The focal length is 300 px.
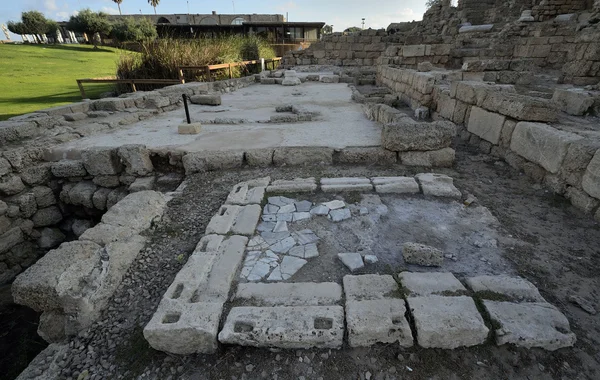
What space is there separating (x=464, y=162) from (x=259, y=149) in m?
3.38

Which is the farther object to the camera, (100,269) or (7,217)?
(7,217)

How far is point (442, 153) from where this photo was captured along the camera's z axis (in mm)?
4664

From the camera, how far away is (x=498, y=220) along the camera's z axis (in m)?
3.24

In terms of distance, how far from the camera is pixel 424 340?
6.22 feet

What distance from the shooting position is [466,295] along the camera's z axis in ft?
7.09

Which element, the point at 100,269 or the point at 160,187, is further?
the point at 160,187

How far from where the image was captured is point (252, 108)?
885 centimetres

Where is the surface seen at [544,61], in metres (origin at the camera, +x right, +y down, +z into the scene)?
(9.32, -4.90, 11.35)

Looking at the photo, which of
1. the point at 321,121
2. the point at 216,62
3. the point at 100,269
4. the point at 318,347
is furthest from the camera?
the point at 216,62

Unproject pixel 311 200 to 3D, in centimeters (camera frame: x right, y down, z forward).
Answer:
(14, 13, 372)

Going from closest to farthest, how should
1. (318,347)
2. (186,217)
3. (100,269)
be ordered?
(318,347), (100,269), (186,217)

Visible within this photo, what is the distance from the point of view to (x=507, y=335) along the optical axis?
187 cm

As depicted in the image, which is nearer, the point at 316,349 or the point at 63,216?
the point at 316,349

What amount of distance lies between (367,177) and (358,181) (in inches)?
13.8

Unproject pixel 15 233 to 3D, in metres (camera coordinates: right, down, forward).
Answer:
(-4.75, 0.73, 4.97)

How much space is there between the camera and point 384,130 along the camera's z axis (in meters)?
4.79

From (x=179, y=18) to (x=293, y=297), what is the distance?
4683 centimetres

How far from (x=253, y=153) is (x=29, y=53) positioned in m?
30.2

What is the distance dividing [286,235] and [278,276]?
0.62 meters

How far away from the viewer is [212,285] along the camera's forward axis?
7.76ft

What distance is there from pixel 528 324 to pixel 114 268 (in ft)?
10.7

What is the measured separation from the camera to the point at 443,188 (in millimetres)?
3754
